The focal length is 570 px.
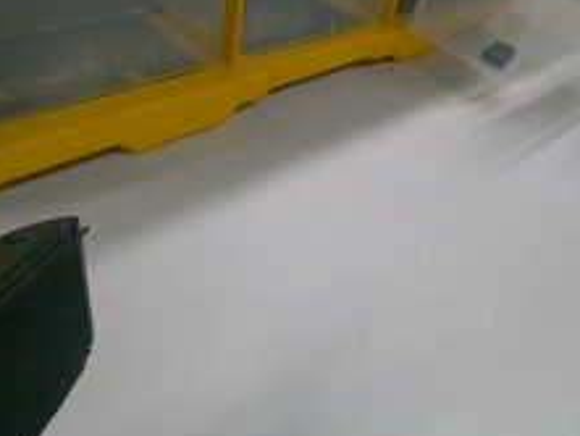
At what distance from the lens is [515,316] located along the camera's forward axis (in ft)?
0.711

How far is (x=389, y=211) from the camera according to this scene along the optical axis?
0.825 feet

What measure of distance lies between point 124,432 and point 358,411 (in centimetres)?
6.9

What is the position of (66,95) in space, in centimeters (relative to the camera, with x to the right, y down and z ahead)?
(-8.9, -4.9, 22.7)

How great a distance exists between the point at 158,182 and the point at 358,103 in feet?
0.423

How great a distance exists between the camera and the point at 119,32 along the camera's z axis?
0.227 metres

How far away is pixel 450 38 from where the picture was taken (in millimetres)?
321

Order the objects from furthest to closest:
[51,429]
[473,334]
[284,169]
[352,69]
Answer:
[352,69], [284,169], [473,334], [51,429]

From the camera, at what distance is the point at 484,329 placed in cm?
21.0

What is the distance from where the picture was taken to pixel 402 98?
0.329 metres

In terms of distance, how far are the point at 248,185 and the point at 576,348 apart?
0.145 meters

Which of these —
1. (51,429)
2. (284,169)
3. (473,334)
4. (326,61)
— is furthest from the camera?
(326,61)

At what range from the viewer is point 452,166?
11.20 inches

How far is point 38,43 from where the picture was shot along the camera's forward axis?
207mm

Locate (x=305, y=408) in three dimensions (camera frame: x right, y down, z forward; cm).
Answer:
(0.5, 5.8, 17.6)

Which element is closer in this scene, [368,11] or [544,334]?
[544,334]

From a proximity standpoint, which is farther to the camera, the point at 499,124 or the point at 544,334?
the point at 499,124

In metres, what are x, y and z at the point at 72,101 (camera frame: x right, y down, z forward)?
(-0.088, -0.047, 0.230)

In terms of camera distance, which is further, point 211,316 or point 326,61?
point 326,61

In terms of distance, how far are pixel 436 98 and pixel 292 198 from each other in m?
0.138

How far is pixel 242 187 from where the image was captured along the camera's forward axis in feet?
0.815

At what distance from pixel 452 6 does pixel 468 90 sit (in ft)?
0.190

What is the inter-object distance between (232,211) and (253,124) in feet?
0.215
